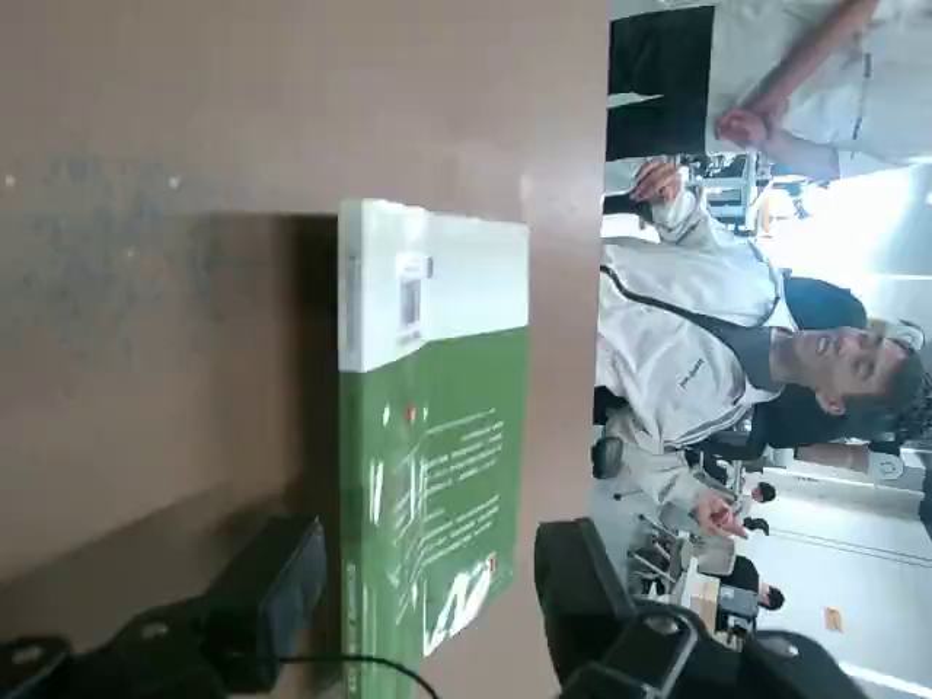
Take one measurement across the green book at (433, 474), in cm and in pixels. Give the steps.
Real size ≈ 22.9 cm
Opposite edges: (433, 213), (433, 651)
Size in the image = 651 - 213 = 438 px
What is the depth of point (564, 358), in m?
0.535
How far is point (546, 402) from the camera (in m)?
0.497
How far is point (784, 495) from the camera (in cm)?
723.5
